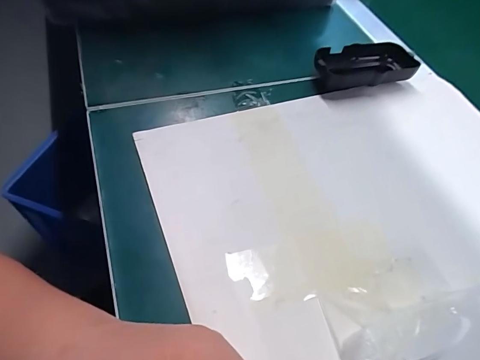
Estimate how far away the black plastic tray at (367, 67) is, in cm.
36.1
